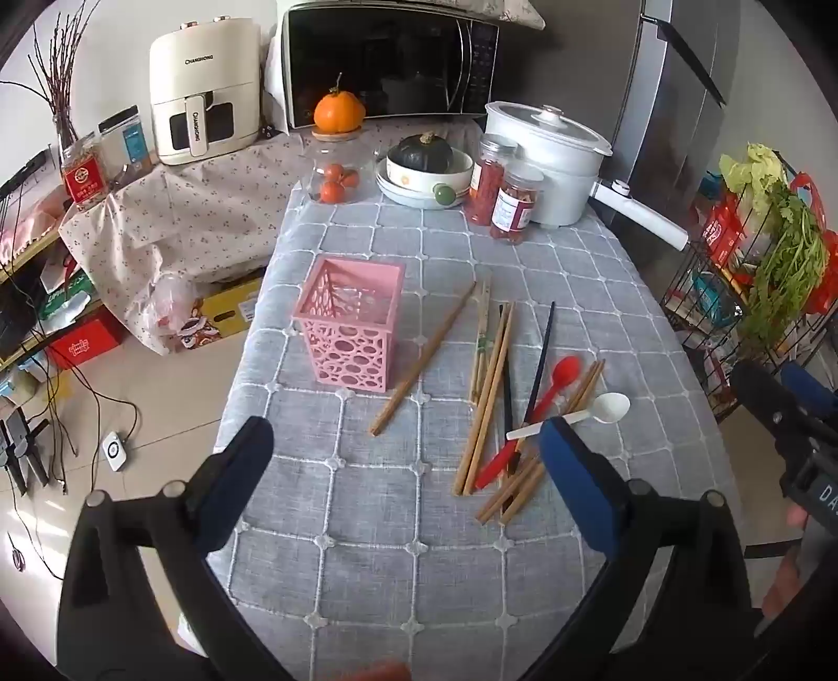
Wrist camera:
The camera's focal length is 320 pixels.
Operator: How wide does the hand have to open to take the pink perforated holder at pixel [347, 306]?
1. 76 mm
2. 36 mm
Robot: 1.
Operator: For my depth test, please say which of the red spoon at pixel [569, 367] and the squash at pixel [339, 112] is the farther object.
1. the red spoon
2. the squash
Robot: 2.
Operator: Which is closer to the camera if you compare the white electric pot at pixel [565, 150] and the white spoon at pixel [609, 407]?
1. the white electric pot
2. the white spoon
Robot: 2.
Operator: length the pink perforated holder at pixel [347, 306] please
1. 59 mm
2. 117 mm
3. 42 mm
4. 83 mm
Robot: 2.
